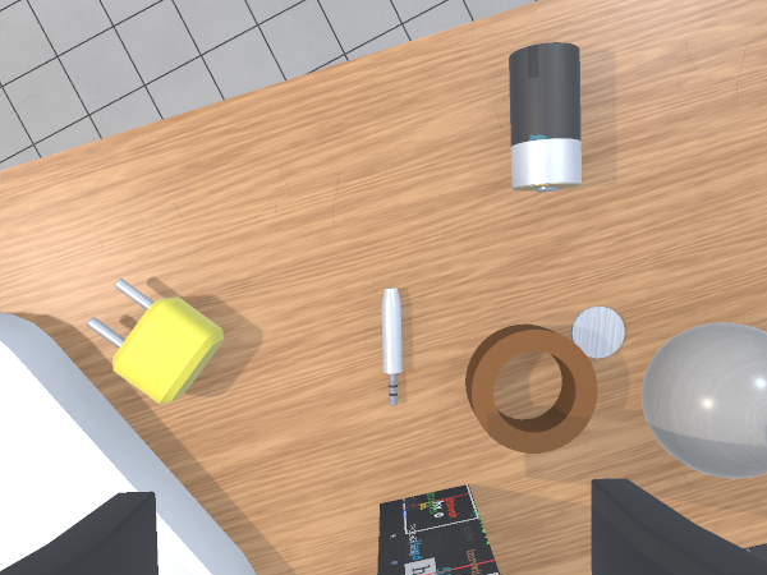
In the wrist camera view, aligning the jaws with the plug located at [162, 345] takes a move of 8 centimeters to the left and 3 centimeters up.
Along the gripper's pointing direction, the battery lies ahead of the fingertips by 9 centimeters.
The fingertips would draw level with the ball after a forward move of 6 centimeters.
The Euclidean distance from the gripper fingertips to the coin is 15 centimeters.
